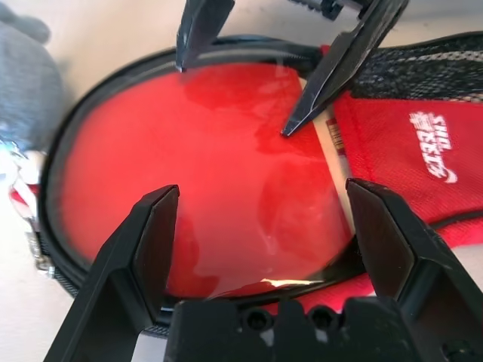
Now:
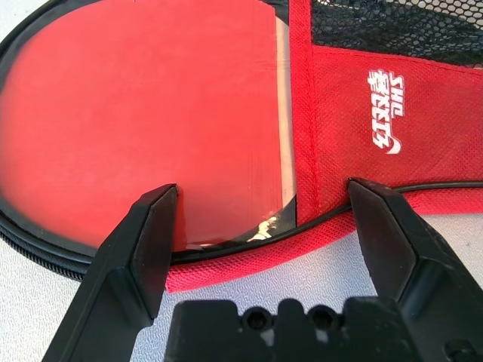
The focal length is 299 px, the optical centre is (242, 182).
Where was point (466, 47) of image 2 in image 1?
out of view
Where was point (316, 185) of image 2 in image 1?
hidden
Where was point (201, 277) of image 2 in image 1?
hidden
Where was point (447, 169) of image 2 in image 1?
out of view
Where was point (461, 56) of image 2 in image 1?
out of view
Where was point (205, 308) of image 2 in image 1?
on the gripper
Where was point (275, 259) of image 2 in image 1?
hidden
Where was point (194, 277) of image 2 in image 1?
hidden
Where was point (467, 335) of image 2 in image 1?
on the gripper
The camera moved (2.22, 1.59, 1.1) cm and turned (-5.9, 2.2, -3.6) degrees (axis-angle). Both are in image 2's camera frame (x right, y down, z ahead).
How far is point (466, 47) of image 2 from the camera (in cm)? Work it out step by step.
Match in image 1: out of view, so can't triangulate
Depth by eye ≈ 14.2 cm
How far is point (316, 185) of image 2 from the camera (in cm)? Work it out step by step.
Match in image 1: hidden, so can't triangulate
Depth by eye ≈ 12.3 cm
